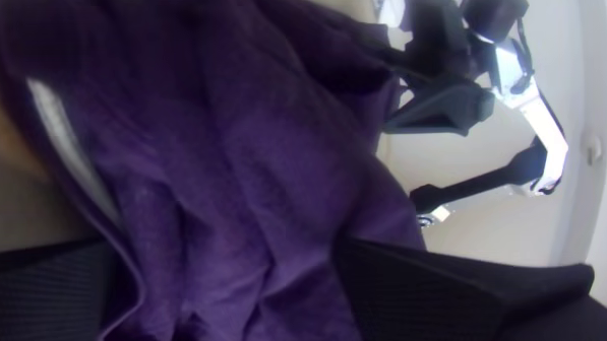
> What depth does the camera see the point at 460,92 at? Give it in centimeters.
approximately 27.5 centimetres
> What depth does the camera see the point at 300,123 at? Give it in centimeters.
approximately 9.9 centimetres
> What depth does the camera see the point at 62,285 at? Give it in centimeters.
approximately 6.0 centimetres
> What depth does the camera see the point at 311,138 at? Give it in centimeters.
approximately 10.1 centimetres
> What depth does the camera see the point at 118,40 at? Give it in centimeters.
approximately 7.6 centimetres
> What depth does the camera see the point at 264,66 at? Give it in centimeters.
approximately 9.7 centimetres
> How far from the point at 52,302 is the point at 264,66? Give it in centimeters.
approximately 8.3 centimetres
